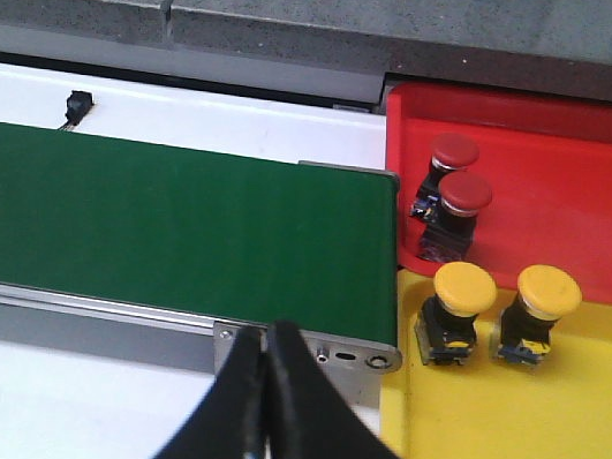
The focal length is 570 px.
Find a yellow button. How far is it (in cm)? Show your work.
Location: (463, 285)
Edges: (452, 262), (477, 312)
Apparent size = √((477 − 452)² + (312 − 262)²) = 56 px
Actual size ≈ 3.7 cm
Distance from the camera = focal length × actual size ÷ apparent size = 570 × 3.7 ÷ 56 = 37.7 cm
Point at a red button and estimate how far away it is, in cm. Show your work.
Location: (453, 149)
Edges: (432, 150), (477, 150)
Apparent size = 477 − 432 = 45 px
Actual size ≈ 3.5 cm
Distance from the camera = focal length × actual size ÷ apparent size = 570 × 3.5 ÷ 45 = 44.3 cm
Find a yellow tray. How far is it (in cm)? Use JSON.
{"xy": [496, 431], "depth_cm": 37.1}
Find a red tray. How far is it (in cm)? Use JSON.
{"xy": [563, 209], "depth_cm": 51.7}
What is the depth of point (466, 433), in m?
0.370
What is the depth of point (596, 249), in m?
0.483
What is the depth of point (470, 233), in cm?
44.1
